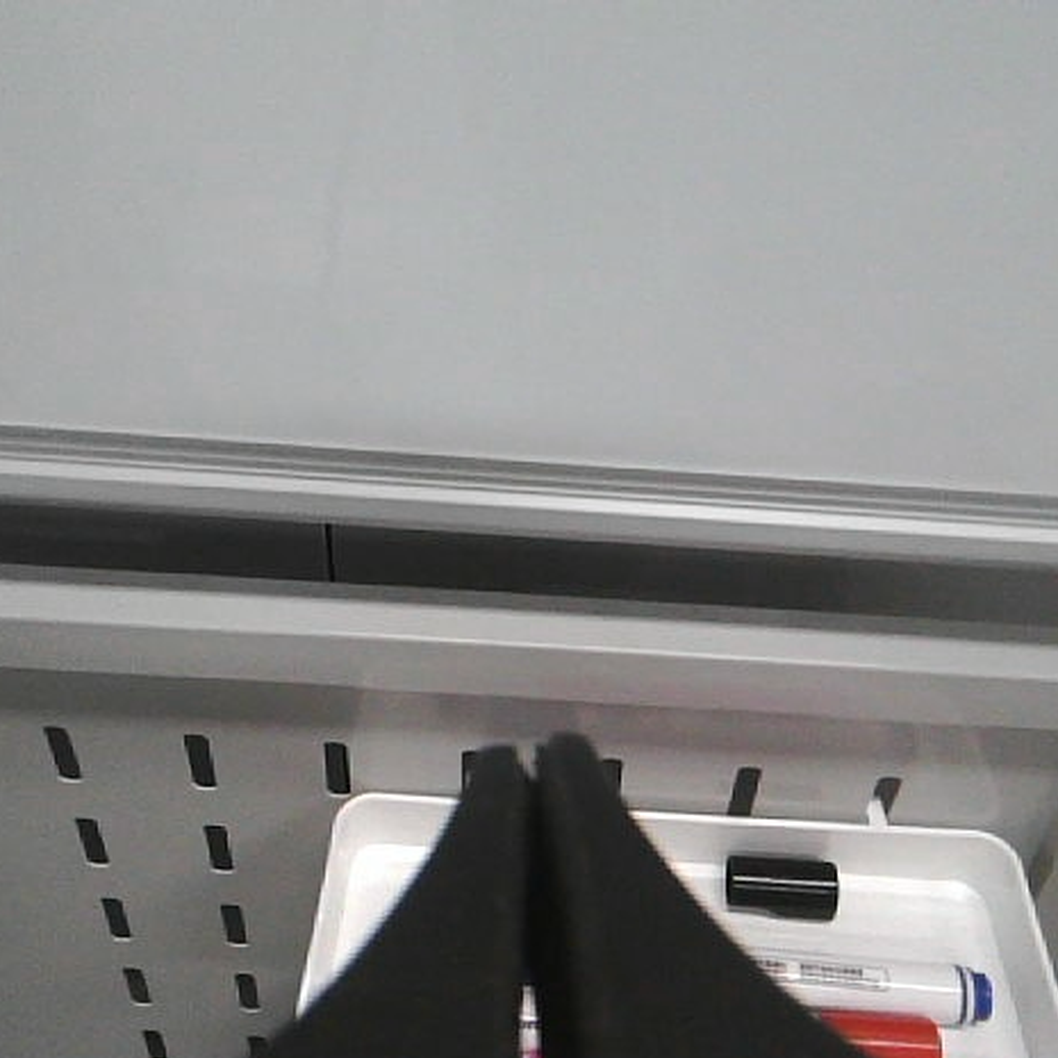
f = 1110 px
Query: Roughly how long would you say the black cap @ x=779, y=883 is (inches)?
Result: 1.3 in
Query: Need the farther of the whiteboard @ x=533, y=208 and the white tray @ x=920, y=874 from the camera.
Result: the white tray
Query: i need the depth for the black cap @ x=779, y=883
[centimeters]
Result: 33.2 cm
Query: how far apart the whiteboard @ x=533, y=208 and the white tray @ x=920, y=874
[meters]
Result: 0.237 m
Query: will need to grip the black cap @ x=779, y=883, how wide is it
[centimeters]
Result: 1.9 cm
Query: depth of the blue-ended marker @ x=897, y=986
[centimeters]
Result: 30.5 cm
